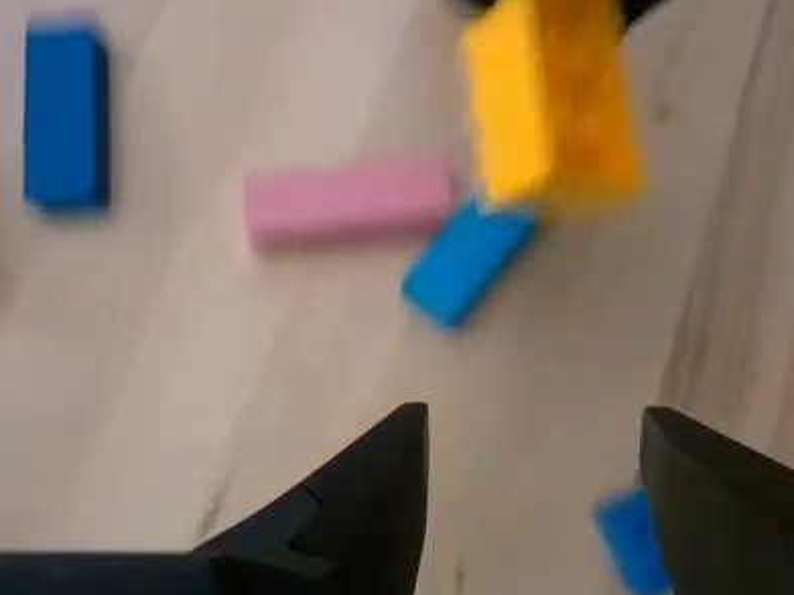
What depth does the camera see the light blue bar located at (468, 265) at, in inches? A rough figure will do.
9 inches
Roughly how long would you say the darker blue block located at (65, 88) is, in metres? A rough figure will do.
0.08 metres
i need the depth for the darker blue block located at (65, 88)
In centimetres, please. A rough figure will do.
24 centimetres
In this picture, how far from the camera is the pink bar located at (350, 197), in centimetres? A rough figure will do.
24 centimetres
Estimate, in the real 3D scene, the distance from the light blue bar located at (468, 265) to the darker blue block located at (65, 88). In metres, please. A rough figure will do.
0.16 metres
